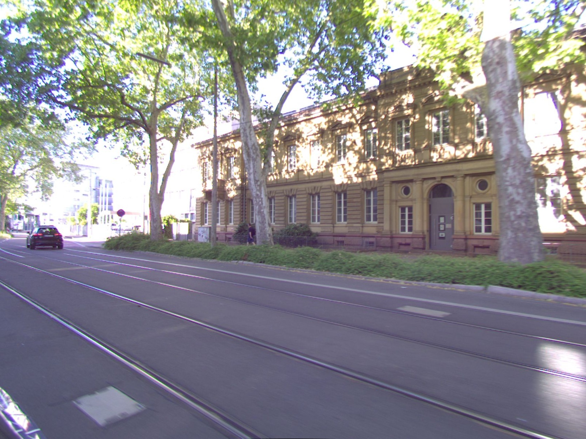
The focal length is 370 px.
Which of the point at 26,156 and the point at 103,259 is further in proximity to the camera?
the point at 26,156

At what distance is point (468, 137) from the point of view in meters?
19.8

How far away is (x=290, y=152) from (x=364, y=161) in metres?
7.87

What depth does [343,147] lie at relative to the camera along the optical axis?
27.0 m

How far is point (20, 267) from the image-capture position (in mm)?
12974

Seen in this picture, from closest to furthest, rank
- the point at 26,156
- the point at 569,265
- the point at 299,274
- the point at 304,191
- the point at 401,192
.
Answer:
the point at 569,265, the point at 299,274, the point at 401,192, the point at 304,191, the point at 26,156

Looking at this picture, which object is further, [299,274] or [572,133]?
[572,133]

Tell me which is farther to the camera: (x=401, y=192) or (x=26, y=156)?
(x=26, y=156)

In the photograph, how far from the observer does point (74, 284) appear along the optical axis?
9.12m

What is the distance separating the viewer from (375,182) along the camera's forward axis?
967 inches

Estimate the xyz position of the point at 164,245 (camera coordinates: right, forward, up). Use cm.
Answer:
(-784, 2232, -153)

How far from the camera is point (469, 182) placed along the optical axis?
20004mm

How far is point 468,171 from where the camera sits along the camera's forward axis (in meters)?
19.7

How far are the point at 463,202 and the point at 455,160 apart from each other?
2.30 metres

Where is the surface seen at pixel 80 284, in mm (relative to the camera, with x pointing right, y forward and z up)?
(-5364, 9242, -1590)

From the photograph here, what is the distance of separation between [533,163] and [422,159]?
12856 mm

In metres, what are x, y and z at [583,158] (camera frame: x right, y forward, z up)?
(13.61, 17.10, 2.77)

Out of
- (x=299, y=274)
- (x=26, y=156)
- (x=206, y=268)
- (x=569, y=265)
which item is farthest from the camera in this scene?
(x=26, y=156)

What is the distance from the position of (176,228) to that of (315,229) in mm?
20764

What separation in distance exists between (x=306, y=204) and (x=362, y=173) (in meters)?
5.55

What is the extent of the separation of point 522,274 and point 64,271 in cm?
1330

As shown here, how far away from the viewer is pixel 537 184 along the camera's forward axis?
30.2 feet

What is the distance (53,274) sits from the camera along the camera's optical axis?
11225 millimetres
